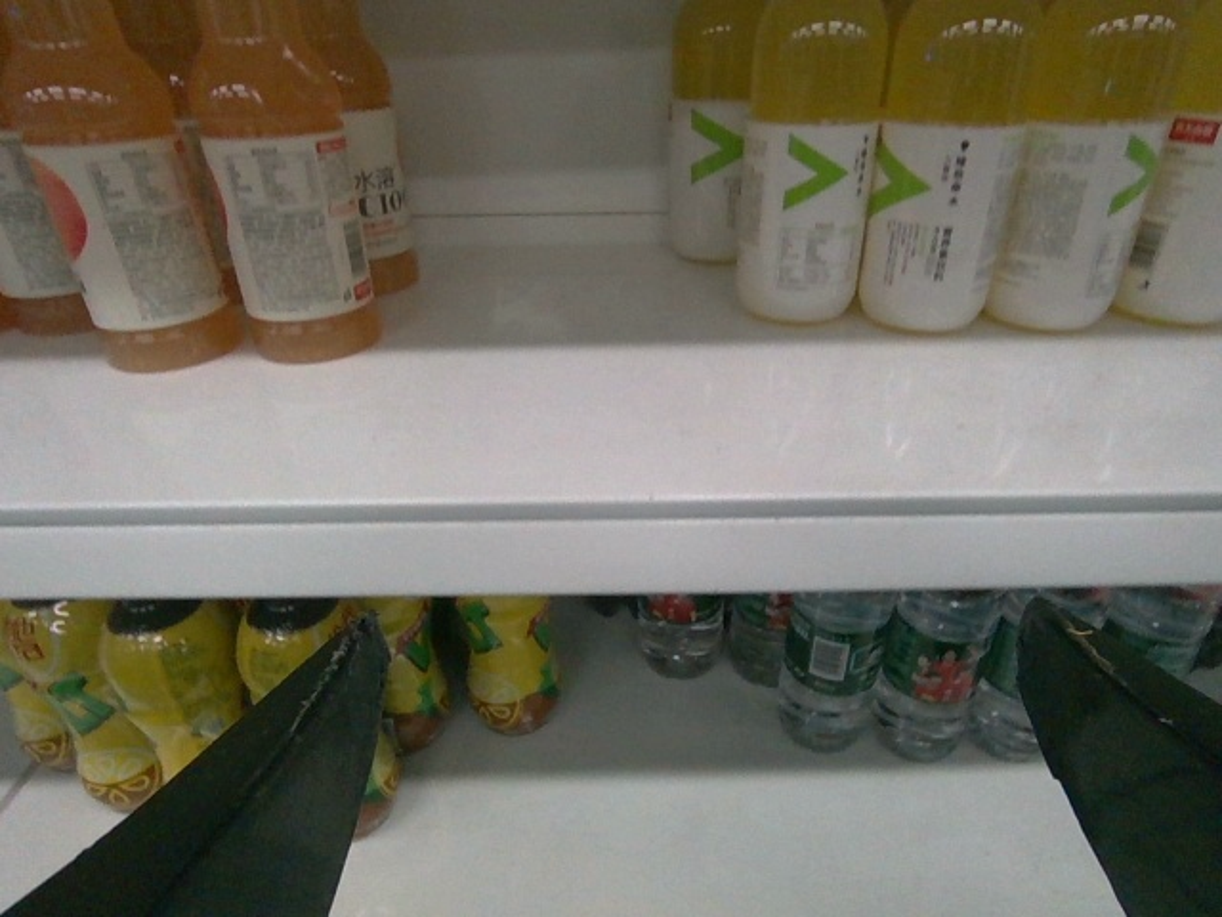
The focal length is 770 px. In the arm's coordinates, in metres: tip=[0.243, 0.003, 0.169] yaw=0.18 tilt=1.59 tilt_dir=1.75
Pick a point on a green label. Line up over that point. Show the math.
Green label: at (930, 669)
Going straight down, the gripper lands: below the image
Gap right in the image: about 0.182 m
Gap up in the image: about 0.282 m
Image right, in the arm's axes = (cos(yaw), sin(yaw)) = (cos(0.18), sin(0.18)) = (0.984, 0.179)
Image up, in the arm's axes = (-sin(yaw), cos(yaw)) = (-0.179, 0.984)
Move = gap right * image right + gap up * image up = 0.182 * (0.984, 0.179) + 0.282 * (-0.179, 0.984) = (0.129, 0.310) m
New position = tip + move = (0.243, 0.003) + (0.129, 0.310) = (0.372, 0.313) m
Length of the move = sqrt(0.129^2 + 0.310^2) = 0.336 m
Lined up already (within 0.02 m)? 0.336 >= 0.02, so no
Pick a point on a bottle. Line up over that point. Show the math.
Bottle: at (821, 48)
Going straight down, the gripper lands: below the image
Gap right in the image: about 0.085 m
Gap up in the image: about 0.324 m
Image right, in the arm's axes = (cos(yaw), sin(yaw)) = (cos(0.18), sin(0.18)) = (0.984, 0.179)
Image up, in the arm's axes = (-sin(yaw), cos(yaw)) = (-0.179, 0.984)
Move = gap right * image right + gap up * image up = 0.085 * (0.984, 0.179) + 0.324 * (-0.179, 0.984) = (0.026, 0.334) m
New position = tip + move = (0.243, 0.003) + (0.026, 0.334) = (0.269, 0.337) m
Length of the move = sqrt(0.026^2 + 0.334^2) = 0.335 m
Lined up already (within 0.02 m)? 0.335 >= 0.02, so no
